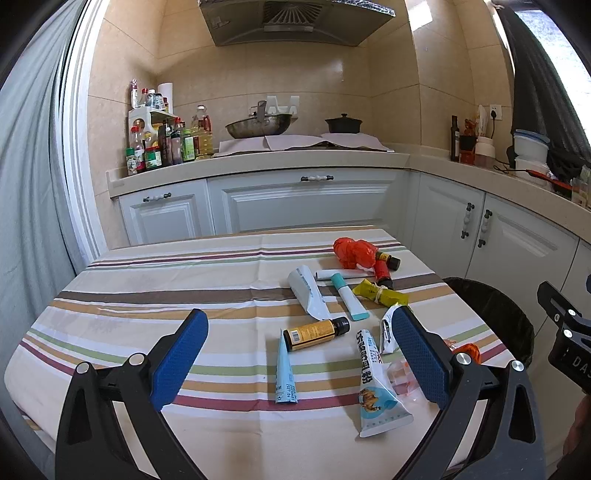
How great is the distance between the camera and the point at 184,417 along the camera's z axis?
0.462ft

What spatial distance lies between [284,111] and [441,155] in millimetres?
866

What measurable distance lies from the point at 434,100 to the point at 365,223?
727mm

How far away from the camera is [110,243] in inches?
24.99

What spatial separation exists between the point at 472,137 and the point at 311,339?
1.191 meters

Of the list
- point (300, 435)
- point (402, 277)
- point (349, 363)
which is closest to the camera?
point (300, 435)

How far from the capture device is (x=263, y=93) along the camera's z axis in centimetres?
108.1

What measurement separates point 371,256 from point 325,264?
9.4cm

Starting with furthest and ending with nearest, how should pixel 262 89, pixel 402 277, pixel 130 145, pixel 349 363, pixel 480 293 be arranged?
pixel 262 89 > pixel 130 145 > pixel 480 293 > pixel 402 277 > pixel 349 363

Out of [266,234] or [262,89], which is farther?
[262,89]

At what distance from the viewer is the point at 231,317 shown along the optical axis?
10.75 inches

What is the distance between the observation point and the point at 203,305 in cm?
29.3

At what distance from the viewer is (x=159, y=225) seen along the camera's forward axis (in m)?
0.746

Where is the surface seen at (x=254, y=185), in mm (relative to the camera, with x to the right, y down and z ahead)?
(-156, -220, 771)

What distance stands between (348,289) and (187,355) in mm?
250

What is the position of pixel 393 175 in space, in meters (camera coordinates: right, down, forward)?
(0.389, -0.296, 0.840)

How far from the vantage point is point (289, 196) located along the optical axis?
81.0 centimetres

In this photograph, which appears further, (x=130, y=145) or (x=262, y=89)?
(x=262, y=89)

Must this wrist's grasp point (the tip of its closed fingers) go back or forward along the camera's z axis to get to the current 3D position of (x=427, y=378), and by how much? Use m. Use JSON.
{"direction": "back", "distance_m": 0.062}

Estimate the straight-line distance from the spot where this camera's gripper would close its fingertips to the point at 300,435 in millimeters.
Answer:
116

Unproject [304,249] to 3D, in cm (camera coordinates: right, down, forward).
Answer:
(1.1, 0.3, 44.8)

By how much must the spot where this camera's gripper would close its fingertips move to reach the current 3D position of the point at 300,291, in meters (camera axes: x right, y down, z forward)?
(0.002, 0.022, 0.160)

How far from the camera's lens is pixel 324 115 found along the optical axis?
119.1 cm

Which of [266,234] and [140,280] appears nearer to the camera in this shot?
[140,280]

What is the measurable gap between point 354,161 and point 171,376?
84.3 centimetres

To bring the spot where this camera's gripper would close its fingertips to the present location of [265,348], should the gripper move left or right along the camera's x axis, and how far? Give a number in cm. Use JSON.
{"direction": "left", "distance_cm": 3.6}

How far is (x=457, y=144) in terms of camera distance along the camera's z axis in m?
0.824
